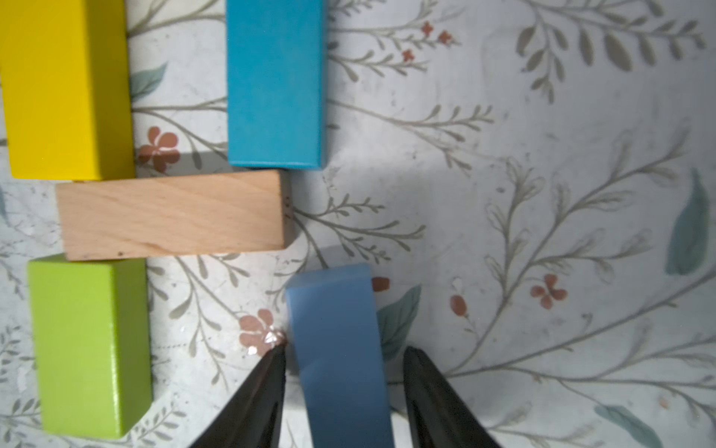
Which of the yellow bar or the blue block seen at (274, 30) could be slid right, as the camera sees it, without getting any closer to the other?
the blue block
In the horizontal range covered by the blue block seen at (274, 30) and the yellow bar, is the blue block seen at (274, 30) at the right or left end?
right
